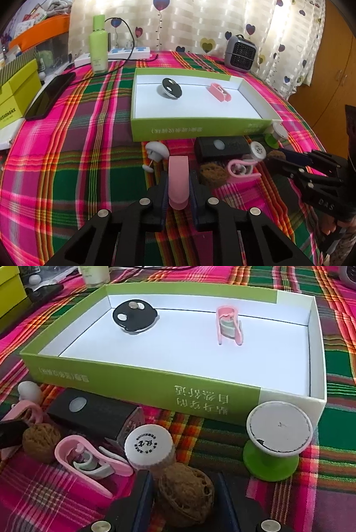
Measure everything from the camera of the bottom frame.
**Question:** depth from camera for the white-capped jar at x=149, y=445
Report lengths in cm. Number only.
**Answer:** 13.8

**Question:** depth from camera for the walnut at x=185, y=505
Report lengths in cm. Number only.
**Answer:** 10.7

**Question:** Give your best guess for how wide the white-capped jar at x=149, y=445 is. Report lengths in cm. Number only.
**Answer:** 2.7

